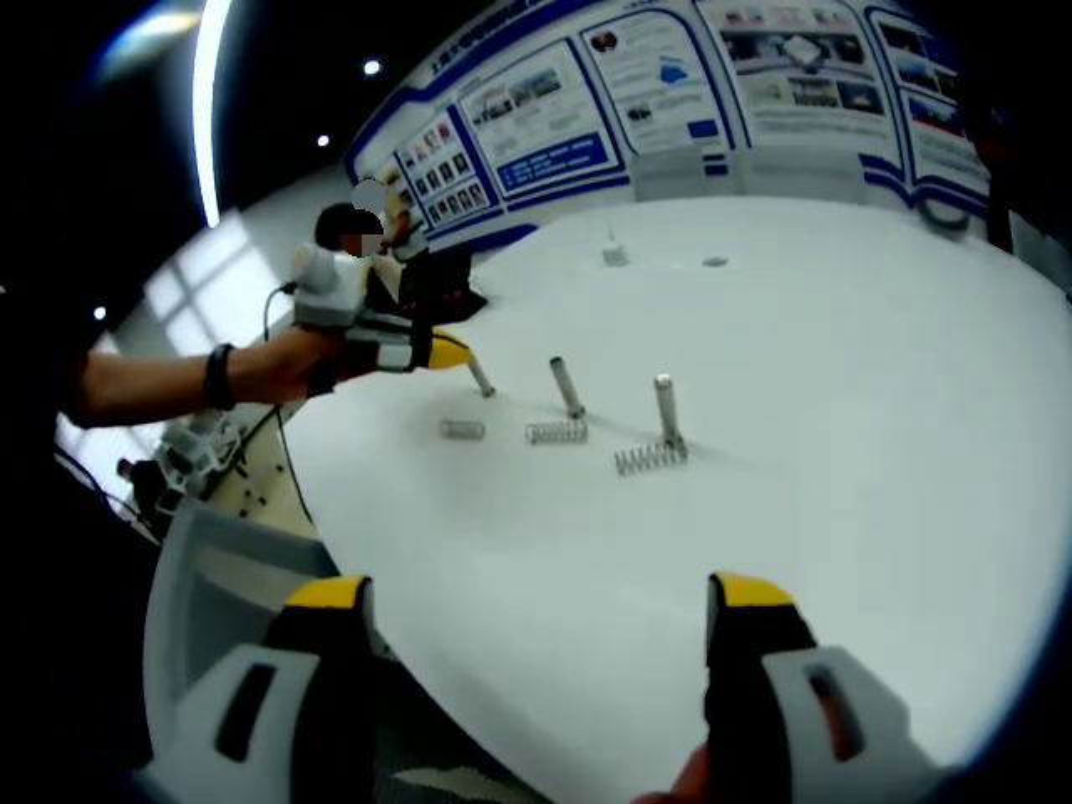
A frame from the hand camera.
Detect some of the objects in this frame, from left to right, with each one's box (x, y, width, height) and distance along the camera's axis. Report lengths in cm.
1. metal spring: [439, 419, 47, 22]; 34.9 cm
2. metal spring: [526, 419, 62, 25]; 28.9 cm
3. metal rod: [549, 357, 36, 62]; 30.0 cm
4. small white device: [601, 224, 27, 42]; 52.2 cm
5. metal spring: [615, 444, 73, 32]; 23.7 cm
6. metal rod: [653, 374, 30, 73]; 21.1 cm

